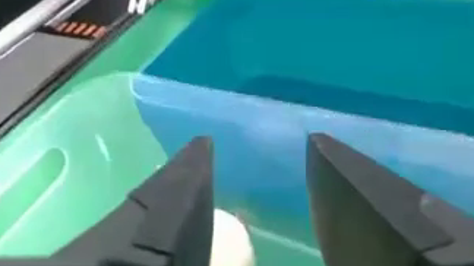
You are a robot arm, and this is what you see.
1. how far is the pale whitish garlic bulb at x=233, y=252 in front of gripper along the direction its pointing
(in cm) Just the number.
7.0
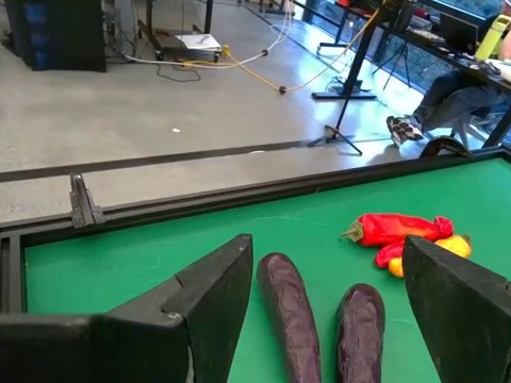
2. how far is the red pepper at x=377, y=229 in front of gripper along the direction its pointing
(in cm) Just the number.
26.7
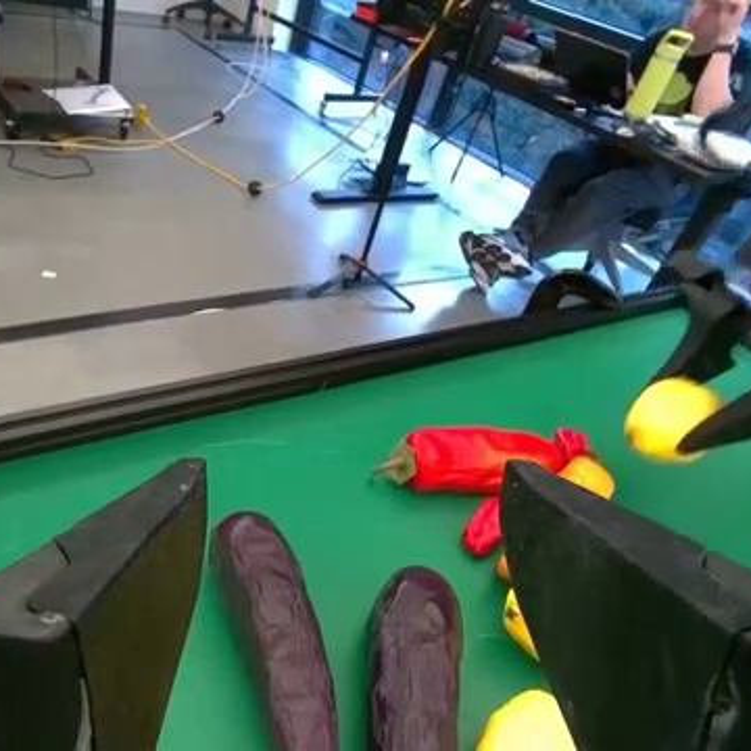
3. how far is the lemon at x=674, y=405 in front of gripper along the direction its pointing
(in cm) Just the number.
27.1
